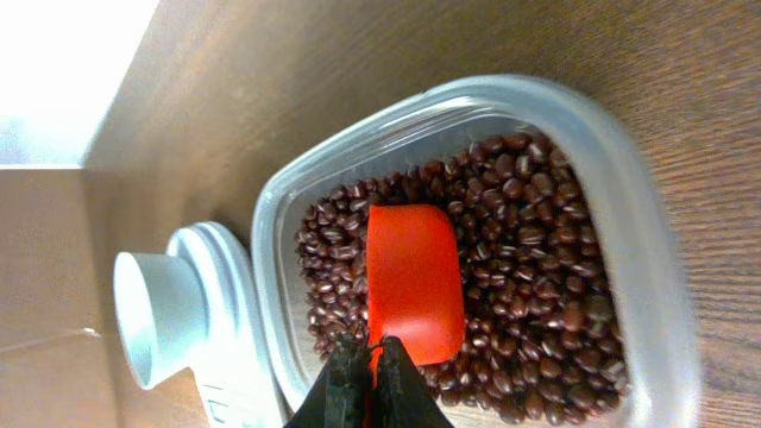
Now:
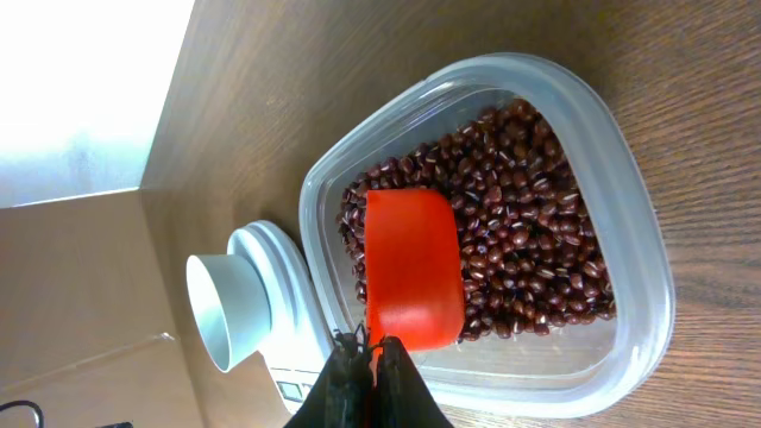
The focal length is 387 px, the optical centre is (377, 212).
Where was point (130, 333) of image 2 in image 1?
[47, 325]
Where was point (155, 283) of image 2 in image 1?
[85, 272]
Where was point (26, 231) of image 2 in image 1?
out of view
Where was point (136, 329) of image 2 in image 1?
[54, 322]
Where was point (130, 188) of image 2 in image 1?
[70, 166]
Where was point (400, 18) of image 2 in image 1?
[392, 25]
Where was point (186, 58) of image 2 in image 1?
[151, 35]
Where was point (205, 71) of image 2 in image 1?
[170, 52]
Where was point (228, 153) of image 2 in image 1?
[185, 144]
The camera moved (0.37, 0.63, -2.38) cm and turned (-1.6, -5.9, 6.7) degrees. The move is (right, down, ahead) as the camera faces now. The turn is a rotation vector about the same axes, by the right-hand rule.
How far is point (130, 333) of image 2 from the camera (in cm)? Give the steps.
Same point in image 1: (47, 325)
Lens distortion: small
Without the rotation = (47, 325) rotated by (1.6, 5.9, -6.7) degrees = (126, 338)
Parallax in y = 338 - 333 = 5 px, too small to triangulate
Depth by eye ≈ 101.8 cm
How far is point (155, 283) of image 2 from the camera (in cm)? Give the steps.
Same point in image 1: (85, 272)
Lens distortion: small
Without the rotation = (85, 272) rotated by (1.6, 5.9, -6.7) degrees = (152, 286)
Parallax in x = 152 - 155 = -3 px, too small to triangulate
Depth by eye ≈ 107.5 cm
